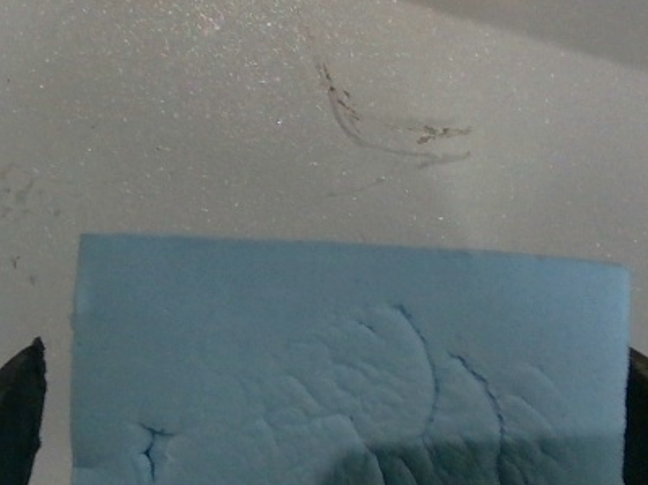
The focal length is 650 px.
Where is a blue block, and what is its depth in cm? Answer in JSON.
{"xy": [307, 416], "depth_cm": 6.9}
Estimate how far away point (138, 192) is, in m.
0.139
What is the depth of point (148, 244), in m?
0.073
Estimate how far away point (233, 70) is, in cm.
13.9
